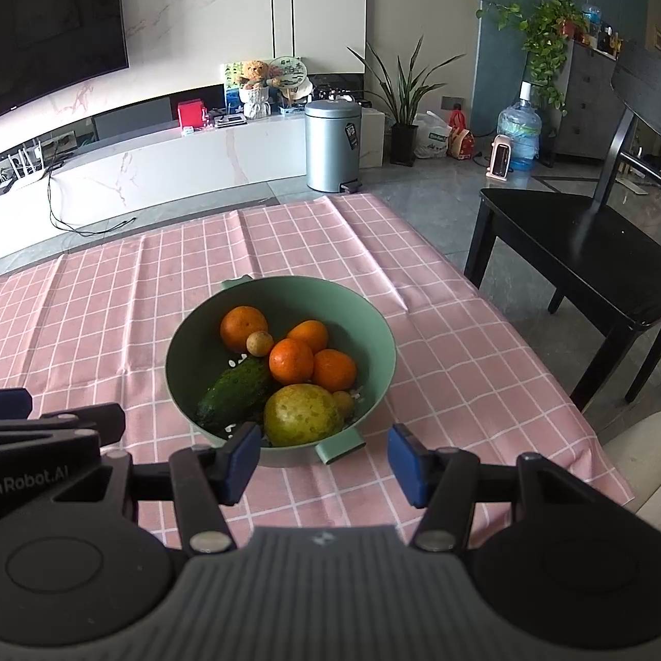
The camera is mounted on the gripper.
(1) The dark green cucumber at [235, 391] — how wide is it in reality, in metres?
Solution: Maybe 0.043 metres.
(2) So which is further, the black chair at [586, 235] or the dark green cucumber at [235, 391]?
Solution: The farther one is the black chair.
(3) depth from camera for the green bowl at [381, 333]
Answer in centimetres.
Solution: Estimated at 34.9 centimetres.
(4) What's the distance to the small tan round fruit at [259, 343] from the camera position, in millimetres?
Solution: Depth: 348 millimetres.
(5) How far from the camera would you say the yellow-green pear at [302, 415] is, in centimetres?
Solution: It's roughly 29.9 centimetres from the lens.
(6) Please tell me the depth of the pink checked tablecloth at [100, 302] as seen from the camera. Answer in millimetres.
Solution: Roughly 502 millimetres.
